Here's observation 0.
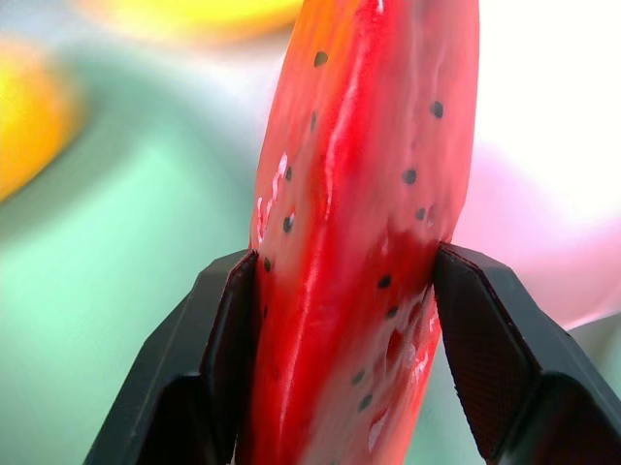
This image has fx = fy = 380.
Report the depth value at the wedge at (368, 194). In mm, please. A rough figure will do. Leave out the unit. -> 64
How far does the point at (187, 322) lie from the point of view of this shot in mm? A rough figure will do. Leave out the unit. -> 65
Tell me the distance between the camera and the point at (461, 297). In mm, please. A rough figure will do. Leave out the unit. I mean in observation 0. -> 78
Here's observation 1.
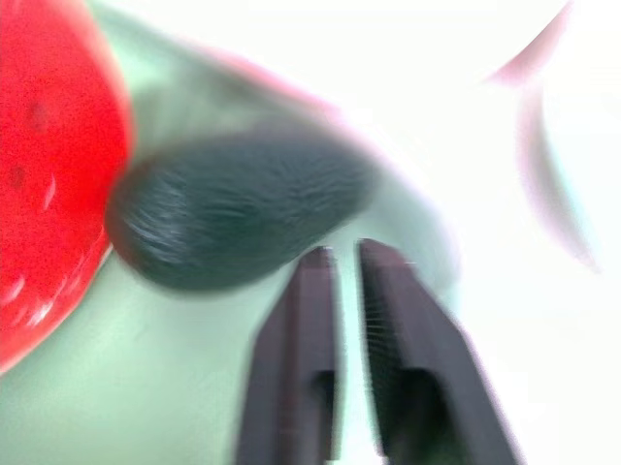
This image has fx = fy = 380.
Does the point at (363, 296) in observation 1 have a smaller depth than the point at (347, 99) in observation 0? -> no
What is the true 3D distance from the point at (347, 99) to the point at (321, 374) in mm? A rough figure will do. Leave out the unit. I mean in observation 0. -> 46
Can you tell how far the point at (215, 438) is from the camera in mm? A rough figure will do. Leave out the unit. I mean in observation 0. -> 63
